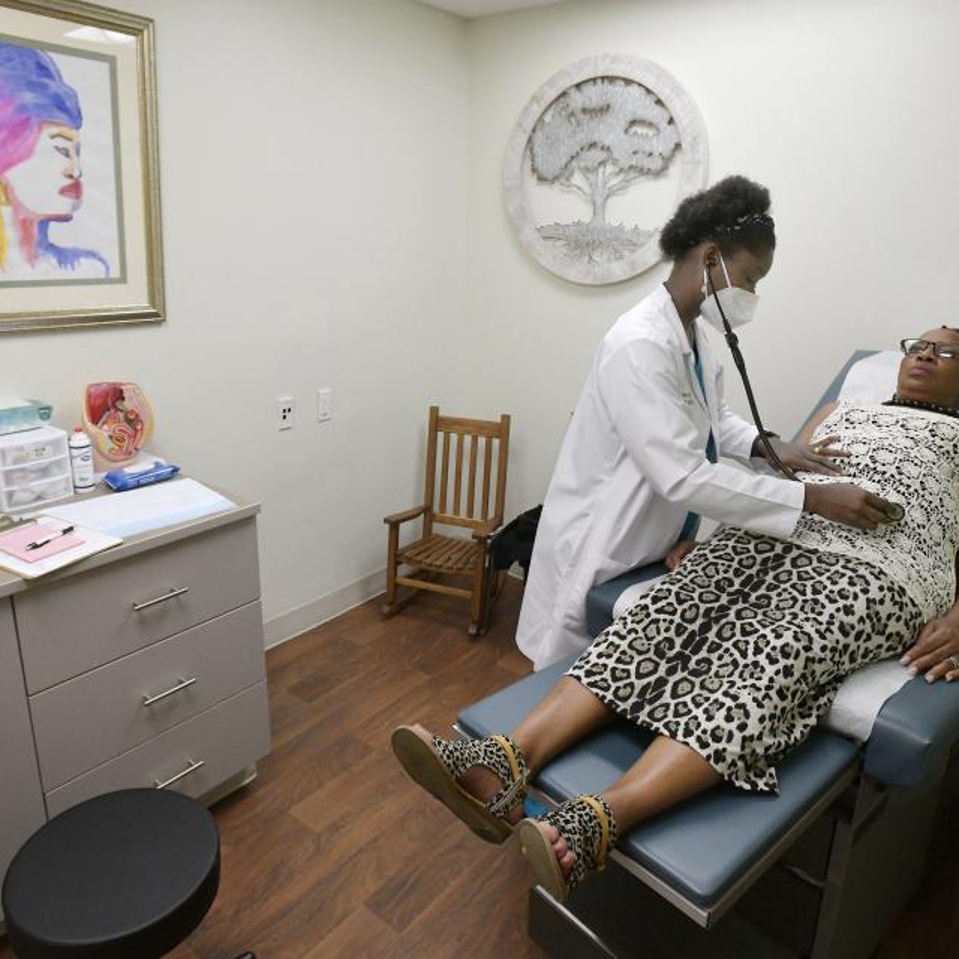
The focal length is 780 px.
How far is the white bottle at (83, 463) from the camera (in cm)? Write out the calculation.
Opposite edges: (77, 426), (87, 490)
True size: about 15.3 cm
Apparent size = sqrt((87 - 77)^2 + (490 - 426)^2) = 65 px
Distance = focal length * true size / apparent size = 780 * 15.3 / 65 = 183.6 cm
